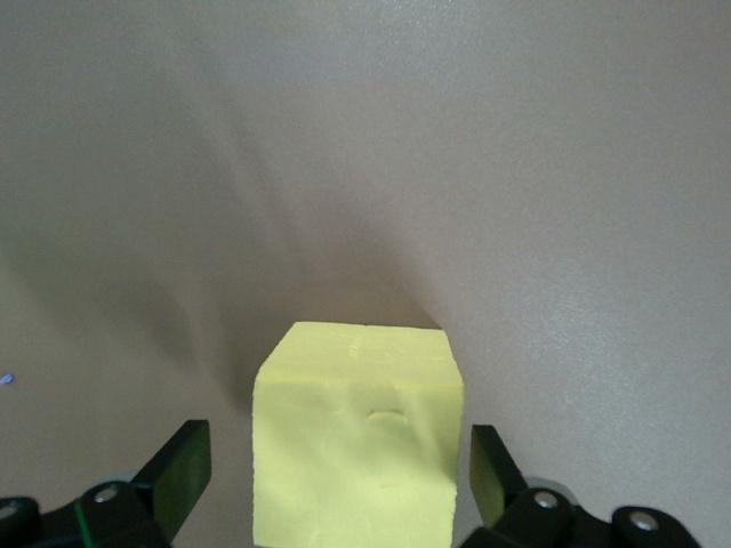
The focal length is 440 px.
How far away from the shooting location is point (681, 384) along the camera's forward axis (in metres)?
0.185

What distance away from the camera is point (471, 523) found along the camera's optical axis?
0.659 ft

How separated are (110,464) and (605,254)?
9.28 inches

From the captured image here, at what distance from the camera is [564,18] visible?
16.2cm

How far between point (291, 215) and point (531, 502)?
0.423ft

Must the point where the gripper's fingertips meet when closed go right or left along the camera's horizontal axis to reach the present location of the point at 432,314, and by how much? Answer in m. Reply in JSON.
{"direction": "right", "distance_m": 0.037}

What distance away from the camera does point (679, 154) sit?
0.168 meters

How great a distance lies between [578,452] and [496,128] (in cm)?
14.2

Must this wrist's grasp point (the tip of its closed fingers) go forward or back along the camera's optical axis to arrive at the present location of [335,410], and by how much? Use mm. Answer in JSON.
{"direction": "back", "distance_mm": 34}

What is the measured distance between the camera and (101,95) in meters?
0.174

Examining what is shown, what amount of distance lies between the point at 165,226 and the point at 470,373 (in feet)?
0.464

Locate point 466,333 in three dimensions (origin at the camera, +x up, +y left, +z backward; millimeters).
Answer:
(-23, -41, -185)

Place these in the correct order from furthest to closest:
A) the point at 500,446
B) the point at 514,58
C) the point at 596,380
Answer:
the point at 596,380 > the point at 514,58 > the point at 500,446

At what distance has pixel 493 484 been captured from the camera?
0.402ft

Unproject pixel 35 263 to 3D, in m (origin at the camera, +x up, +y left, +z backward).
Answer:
(0.007, 0.142, -0.187)

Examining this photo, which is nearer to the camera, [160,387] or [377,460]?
[377,460]

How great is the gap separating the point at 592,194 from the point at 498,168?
0.126 feet

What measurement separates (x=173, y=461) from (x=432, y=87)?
0.504ft

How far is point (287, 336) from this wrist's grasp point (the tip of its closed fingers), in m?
0.046

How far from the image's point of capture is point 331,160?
0.572 ft

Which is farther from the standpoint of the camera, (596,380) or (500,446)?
(596,380)

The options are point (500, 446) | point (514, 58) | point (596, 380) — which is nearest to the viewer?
point (500, 446)

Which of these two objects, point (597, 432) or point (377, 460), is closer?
point (377, 460)

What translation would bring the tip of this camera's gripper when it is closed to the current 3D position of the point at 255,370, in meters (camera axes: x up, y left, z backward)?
(0.023, 0.039, -0.027)

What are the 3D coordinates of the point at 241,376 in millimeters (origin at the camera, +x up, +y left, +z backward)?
(-42, 55, -192)

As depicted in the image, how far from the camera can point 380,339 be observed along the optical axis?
16.7 cm

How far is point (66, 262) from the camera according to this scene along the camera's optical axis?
0.611 feet
